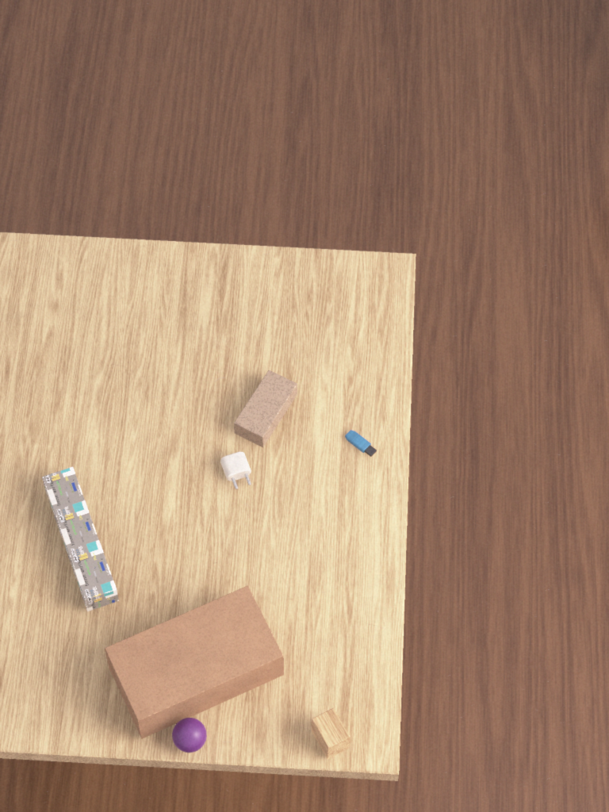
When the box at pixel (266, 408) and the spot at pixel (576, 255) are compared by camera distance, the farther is the spot at pixel (576, 255).
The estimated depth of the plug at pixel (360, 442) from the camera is 8.4 feet.
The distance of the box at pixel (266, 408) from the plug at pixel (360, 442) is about 0.5 feet.
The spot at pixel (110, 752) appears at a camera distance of 7.7 feet.
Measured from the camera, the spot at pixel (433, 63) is 12.4 feet away.
